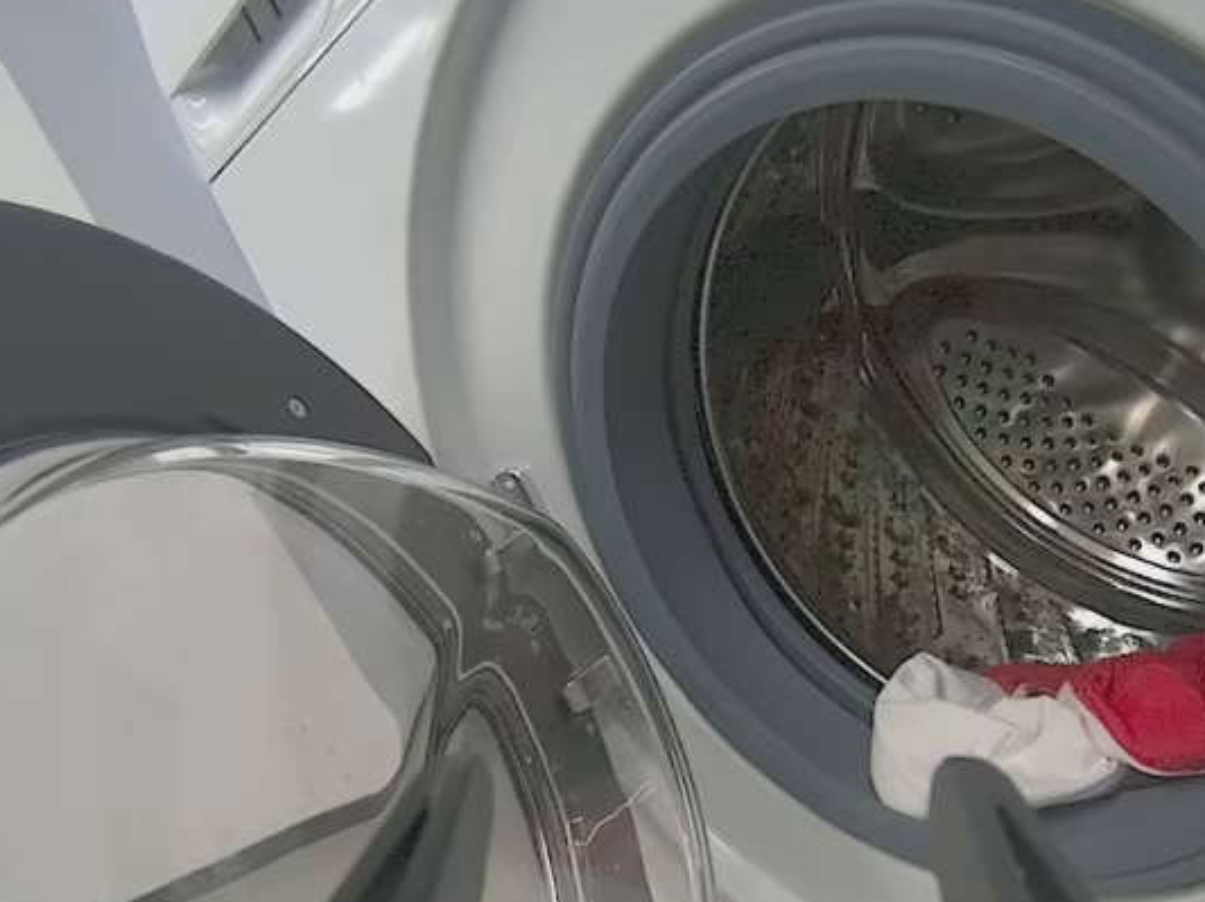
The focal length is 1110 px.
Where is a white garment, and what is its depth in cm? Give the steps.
Location: (952, 715)
Endpoints: (871, 738), (1094, 722)
Size in pixels = sqrt((1094 - 871)^2 + (738 - 722)^2) = 224 px
Actual size: about 9.1 cm
Distance = focal length * actual size / size in pixels = 1110 * 9.1 / 224 = 45.1 cm
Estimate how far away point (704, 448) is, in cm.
50.5
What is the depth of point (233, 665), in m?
0.275
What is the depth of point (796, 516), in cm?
63.3
